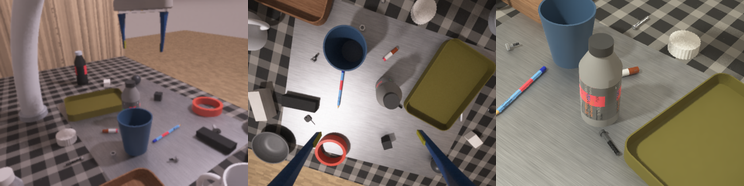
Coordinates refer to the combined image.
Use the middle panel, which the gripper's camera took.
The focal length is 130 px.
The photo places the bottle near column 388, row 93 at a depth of 245mm.
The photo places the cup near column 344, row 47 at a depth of 336mm.
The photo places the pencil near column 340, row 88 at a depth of 361mm.
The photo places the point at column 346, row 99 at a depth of 376mm.
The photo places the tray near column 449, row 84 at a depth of 360mm.
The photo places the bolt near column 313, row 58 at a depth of 339mm.
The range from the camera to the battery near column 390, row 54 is 333mm.
